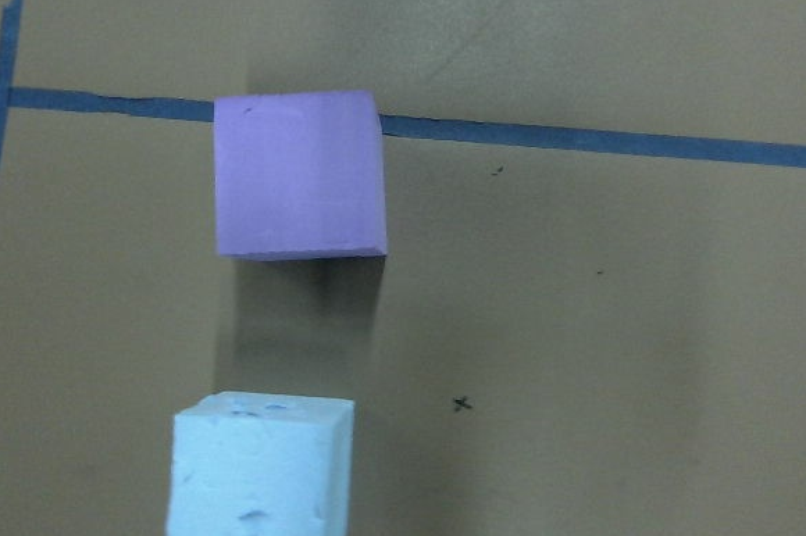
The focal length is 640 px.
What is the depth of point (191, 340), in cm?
29.4
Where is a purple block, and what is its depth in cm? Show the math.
Pixel: (300, 181)
Edge pixels: (295, 94), (302, 257)
Span in pixels = √((302 - 295)² + (257 - 94)²) = 163 px
True span ≈ 6.1 cm
Depth = focal length · true span / span in pixels = 640 · 6.1 / 163 = 24.0 cm
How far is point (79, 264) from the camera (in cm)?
29.9
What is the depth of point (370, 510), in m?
0.285
